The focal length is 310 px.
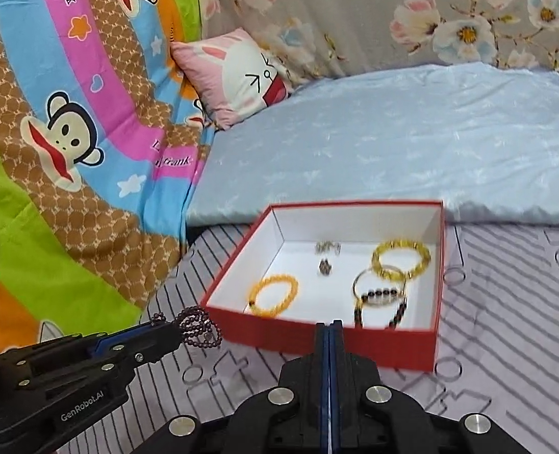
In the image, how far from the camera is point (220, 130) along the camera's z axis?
0.968 metres

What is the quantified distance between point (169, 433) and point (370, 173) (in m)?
0.478

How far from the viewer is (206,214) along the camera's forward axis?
54.8cm

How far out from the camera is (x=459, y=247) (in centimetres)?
34.4

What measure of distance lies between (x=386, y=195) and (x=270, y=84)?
2.597 feet

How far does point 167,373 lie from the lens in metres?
0.331

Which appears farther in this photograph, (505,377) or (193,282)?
(193,282)

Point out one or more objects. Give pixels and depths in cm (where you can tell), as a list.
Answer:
- dark bead bracelet [381, 305]
- yellow bead bracelet [402, 259]
- red box [385, 345]: 23.3 cm
- orange bead bracelet [274, 295]
- cartoon blanket [47, 117]
- dark purple bead strand [199, 326]

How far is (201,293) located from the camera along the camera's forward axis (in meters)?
0.429

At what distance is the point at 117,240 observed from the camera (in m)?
0.516

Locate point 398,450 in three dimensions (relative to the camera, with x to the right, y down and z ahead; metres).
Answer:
(0.024, 0.048, 0.052)

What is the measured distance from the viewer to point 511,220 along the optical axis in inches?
13.15

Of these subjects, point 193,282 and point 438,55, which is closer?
point 193,282

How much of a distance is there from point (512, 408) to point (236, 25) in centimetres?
134.7

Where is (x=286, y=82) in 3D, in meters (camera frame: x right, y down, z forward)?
(0.010, -0.561, 1.141)

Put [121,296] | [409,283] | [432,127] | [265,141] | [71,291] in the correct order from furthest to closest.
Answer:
[265,141] → [432,127] → [121,296] → [71,291] → [409,283]

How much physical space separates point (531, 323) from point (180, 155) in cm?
72.3

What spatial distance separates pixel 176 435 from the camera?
0.203 ft
